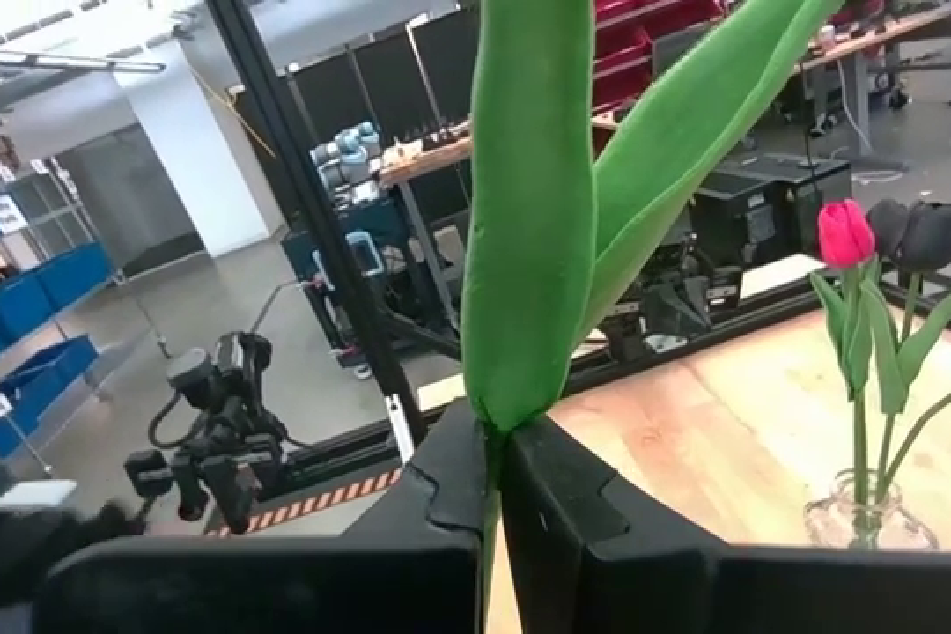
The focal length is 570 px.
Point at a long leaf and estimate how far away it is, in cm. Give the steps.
Pixel: (698, 108)
Edges: (635, 111), (710, 169)
Apparent size = √((710 − 635)² + (169 − 111)²) = 95 px
Real size ≈ 1.9 cm
Depth = focal length × real size / apparent size = 570 × 1.9 / 95 = 11.4 cm
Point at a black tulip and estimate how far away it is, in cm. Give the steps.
Pixel: (918, 231)
Edges: (915, 205), (915, 272)
Apparent size = 272 − 205 = 67 px
Real size ≈ 4.3 cm
Depth = focal length × real size / apparent size = 570 × 4.3 / 67 = 36.6 cm
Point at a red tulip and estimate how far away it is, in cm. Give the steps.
Pixel: (847, 240)
Edges: (839, 203), (852, 267)
Apparent size = √((852 − 839)² + (267 − 203)²) = 65 px
Real size ≈ 4.6 cm
Depth = focal length × real size / apparent size = 570 × 4.6 / 65 = 40.3 cm
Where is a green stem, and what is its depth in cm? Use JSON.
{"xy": [918, 279], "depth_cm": 37.2}
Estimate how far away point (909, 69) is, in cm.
344.7
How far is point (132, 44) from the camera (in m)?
4.646
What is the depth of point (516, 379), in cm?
9.5
